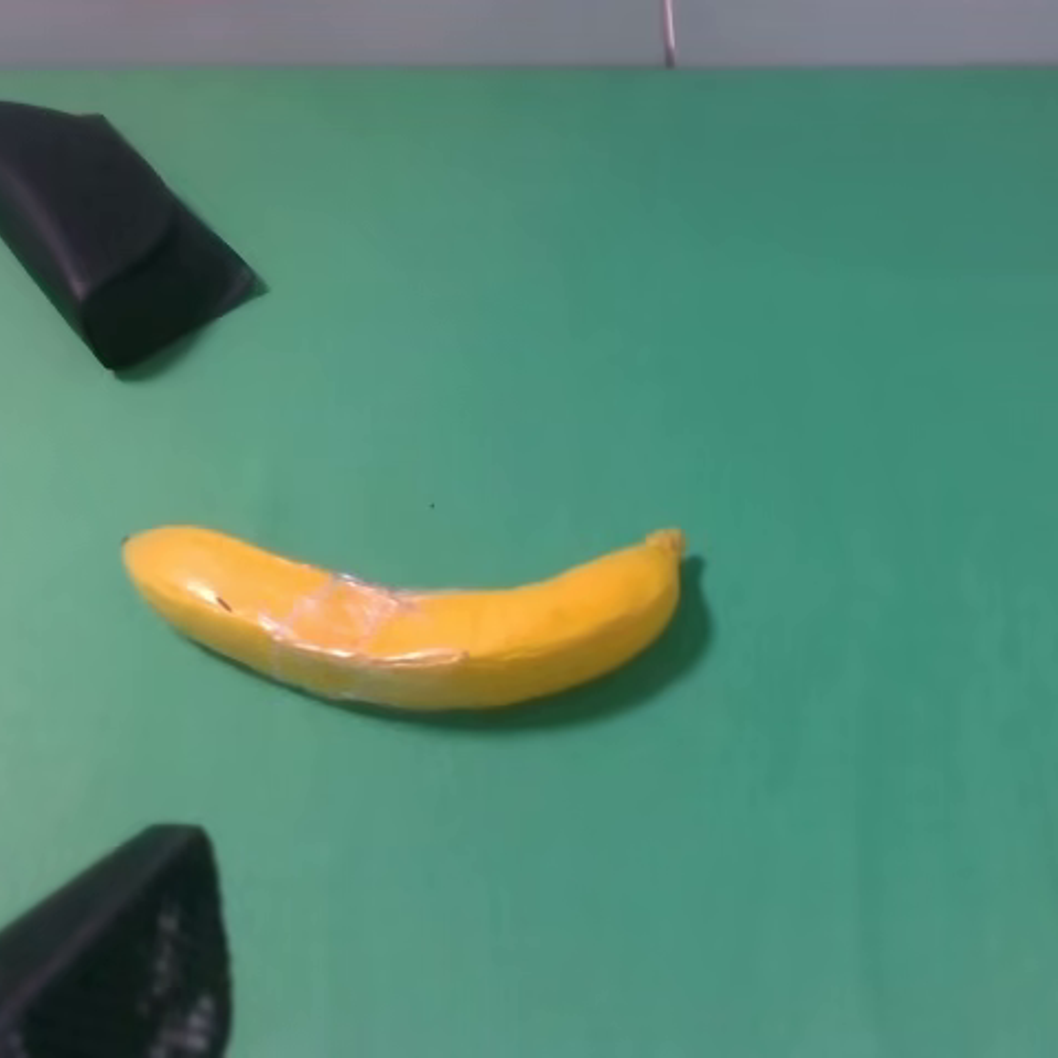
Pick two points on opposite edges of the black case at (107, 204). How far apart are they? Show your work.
Real size: about 6.4 cm
Edge pixels: (27, 271), (151, 168)
Size in pixels = sqrt((151 - 27)^2 + (271 - 168)^2) = 161 px
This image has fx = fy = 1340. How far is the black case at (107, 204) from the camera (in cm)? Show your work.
Depth = focal length * real size / size in pixels = 1340 * 6.4 / 161 = 53.3 cm
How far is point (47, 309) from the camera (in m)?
0.555
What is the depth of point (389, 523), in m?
0.472
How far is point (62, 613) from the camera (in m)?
0.452
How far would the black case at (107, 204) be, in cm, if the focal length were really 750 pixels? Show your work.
Depth = focal length * real size / size in pixels = 750 * 6.4 / 161 = 29.8 cm
